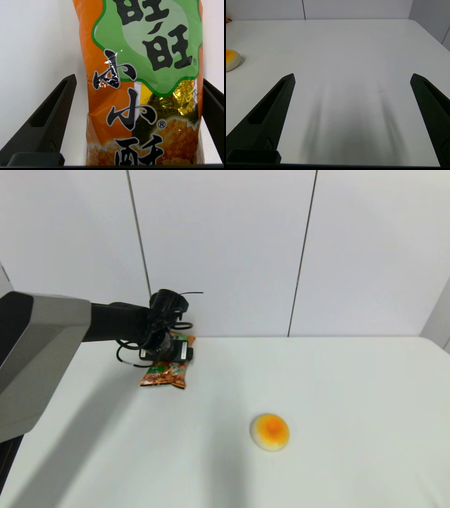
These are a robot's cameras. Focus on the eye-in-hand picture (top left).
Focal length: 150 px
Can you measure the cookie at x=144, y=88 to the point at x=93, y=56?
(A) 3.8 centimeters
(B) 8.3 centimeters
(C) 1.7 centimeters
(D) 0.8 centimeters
A

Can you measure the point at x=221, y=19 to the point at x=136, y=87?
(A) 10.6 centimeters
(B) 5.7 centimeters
A

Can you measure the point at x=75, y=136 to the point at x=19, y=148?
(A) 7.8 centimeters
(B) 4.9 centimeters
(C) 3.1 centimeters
A

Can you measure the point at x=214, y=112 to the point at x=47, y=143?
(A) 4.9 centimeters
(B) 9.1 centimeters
B

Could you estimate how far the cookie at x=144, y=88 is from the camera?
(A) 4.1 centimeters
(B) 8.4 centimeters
B

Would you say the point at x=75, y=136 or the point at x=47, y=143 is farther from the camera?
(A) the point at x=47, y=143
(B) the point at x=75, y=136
B

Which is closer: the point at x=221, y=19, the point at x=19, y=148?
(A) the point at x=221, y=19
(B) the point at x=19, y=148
B

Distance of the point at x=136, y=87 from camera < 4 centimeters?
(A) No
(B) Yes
A

